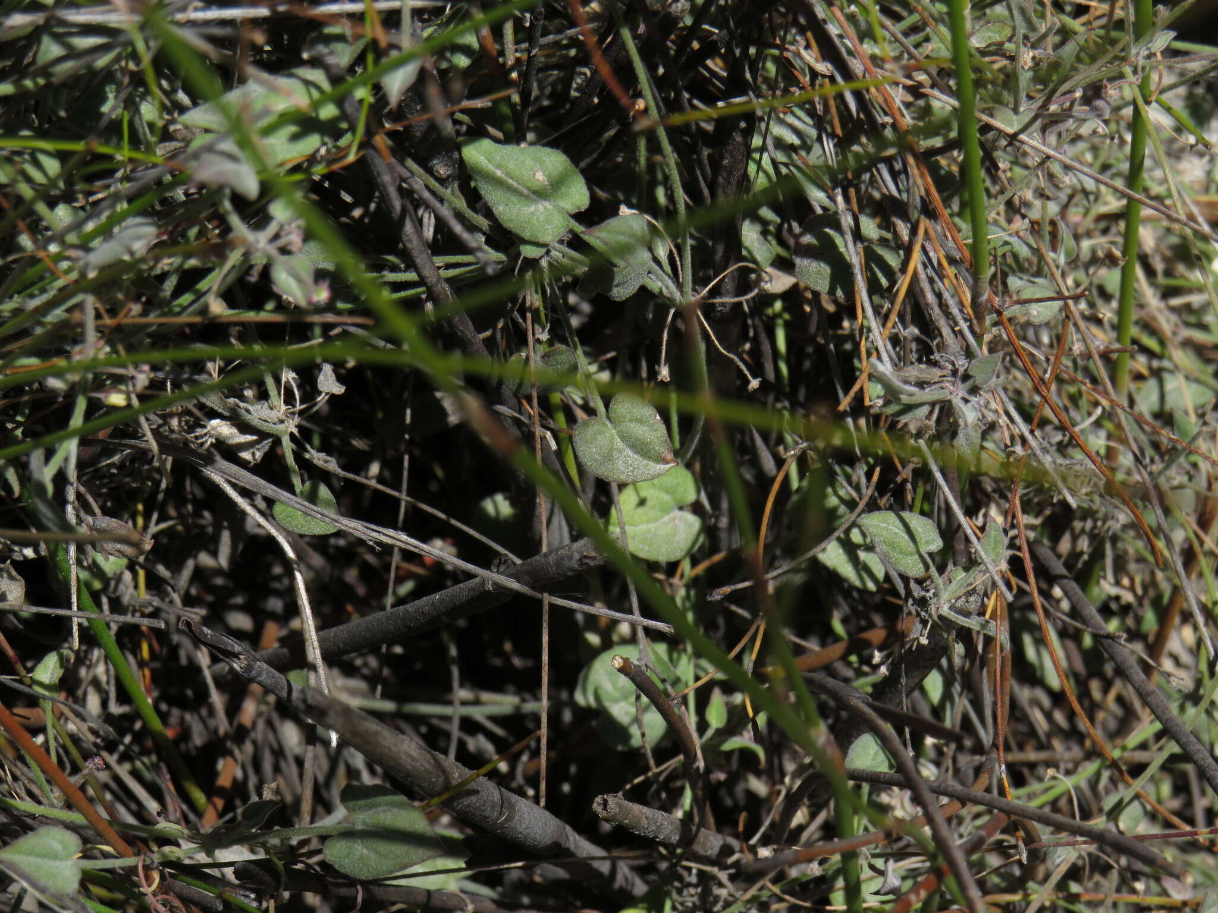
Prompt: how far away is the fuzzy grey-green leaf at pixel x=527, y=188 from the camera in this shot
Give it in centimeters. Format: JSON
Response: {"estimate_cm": 22.5}

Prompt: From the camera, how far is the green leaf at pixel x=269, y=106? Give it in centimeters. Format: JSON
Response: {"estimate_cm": 20.6}

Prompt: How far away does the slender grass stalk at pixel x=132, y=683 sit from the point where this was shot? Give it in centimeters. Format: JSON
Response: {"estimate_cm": 23.7}

